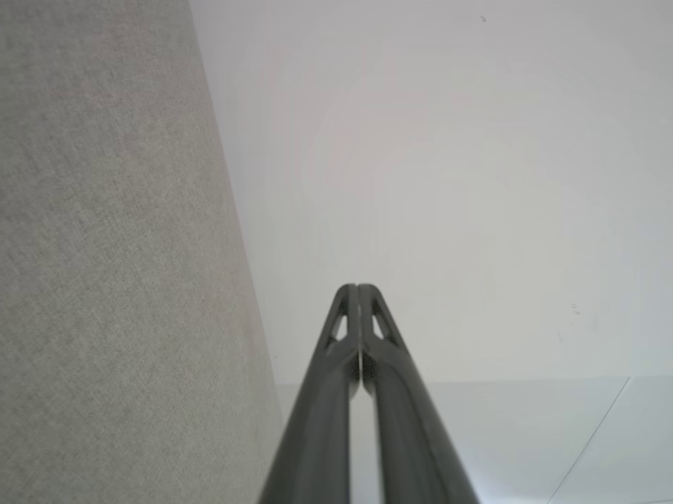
From the spot at pixel 482,234, how far is the spot at pixel 362,17?
1: 35.8 cm 2: 73.4 cm 3: 17.4 cm
Answer: 1
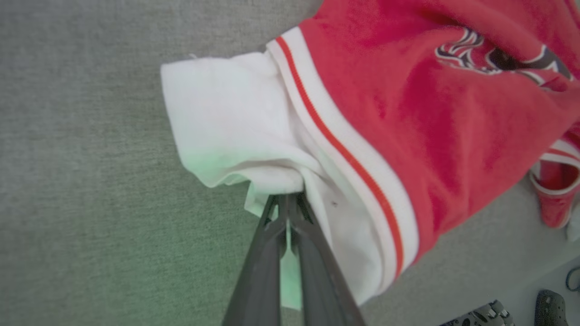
From the spot at pixel 517,280, how far is the spot at pixel 169,246?
1: 48.9 cm 2: 29.6 cm
Answer: 2
